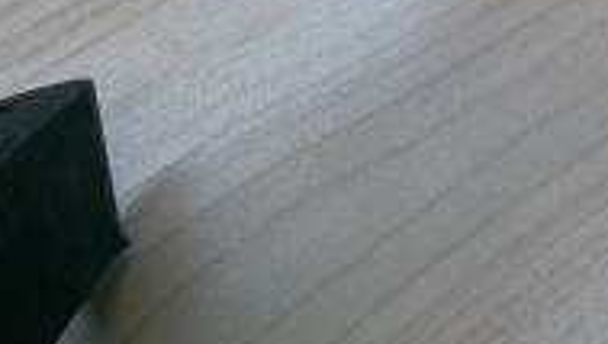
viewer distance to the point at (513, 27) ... 0.103 m
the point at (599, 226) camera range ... 0.091 m
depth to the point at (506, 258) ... 0.092 m
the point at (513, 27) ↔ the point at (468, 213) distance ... 0.031 m
